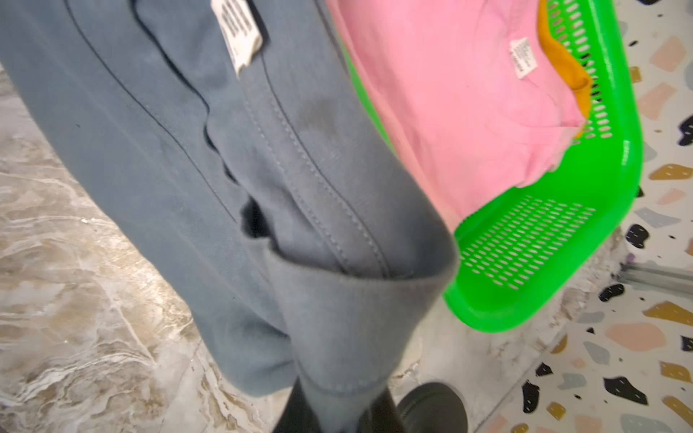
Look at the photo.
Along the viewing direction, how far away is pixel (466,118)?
22.8cm, roughly.

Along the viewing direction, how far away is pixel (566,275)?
22.3cm, roughly.

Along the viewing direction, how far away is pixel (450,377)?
31.6cm, roughly.

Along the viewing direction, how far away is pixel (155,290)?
21.1cm, roughly.

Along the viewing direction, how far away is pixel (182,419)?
22.3cm, roughly.

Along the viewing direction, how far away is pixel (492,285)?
23.5cm, roughly.

